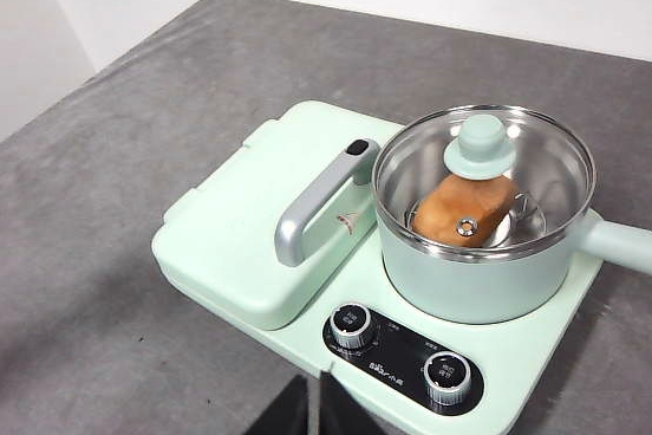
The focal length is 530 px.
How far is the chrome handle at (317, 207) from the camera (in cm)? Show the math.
True size ≈ 13.6 cm
Edge pixels: (277, 256), (373, 141)
Size in pixels = √((373 − 277)² + (256 − 141)²) = 150 px
Distance = focal length × true size ÷ size in pixels = 530 × 13.6 ÷ 150 = 48.1 cm
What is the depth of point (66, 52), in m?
1.479
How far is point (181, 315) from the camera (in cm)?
55.4
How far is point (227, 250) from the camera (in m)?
0.478
